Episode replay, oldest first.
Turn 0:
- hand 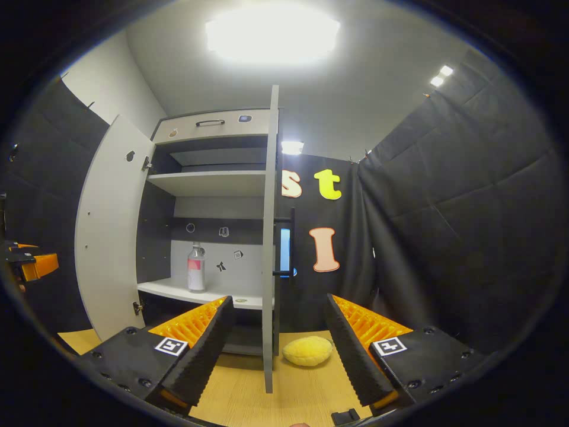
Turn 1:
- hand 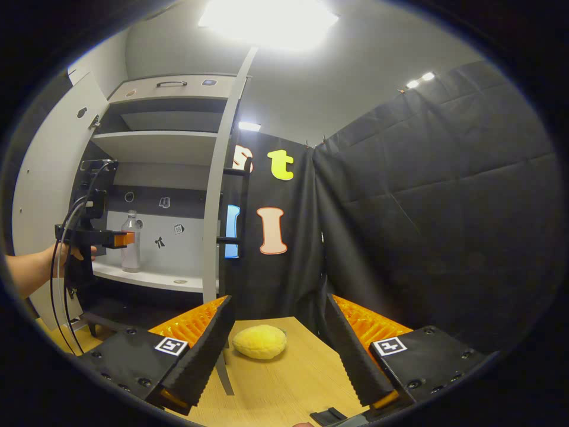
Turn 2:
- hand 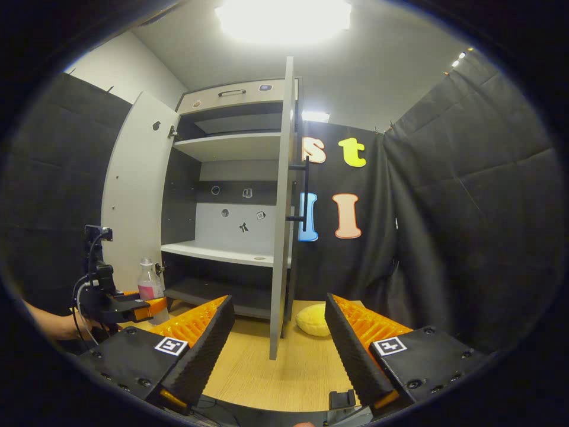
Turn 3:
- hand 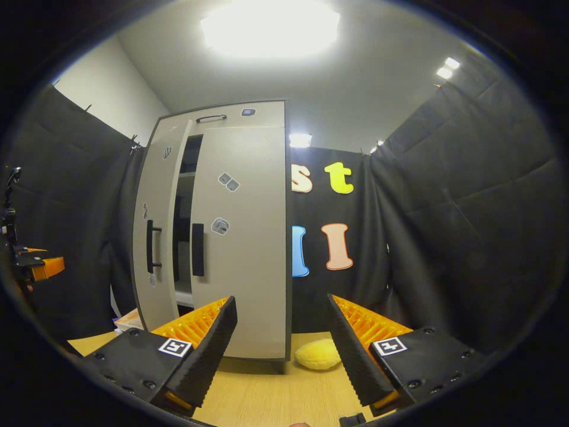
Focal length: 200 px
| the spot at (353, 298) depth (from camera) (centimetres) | 97.2 |
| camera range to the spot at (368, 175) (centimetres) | 122.1 |
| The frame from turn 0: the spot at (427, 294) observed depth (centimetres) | 61.5 |
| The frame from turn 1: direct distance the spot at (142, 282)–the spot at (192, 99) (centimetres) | 62.7 |
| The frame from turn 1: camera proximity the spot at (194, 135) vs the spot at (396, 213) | spot at (194, 135) |
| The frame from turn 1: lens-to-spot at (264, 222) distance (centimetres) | 104.5 |
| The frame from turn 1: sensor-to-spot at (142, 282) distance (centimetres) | 37.9 |
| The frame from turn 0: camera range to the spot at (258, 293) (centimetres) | 68.4 |
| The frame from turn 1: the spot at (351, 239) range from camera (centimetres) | 95.5 |
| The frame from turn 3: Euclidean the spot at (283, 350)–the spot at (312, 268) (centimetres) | 62.6 |
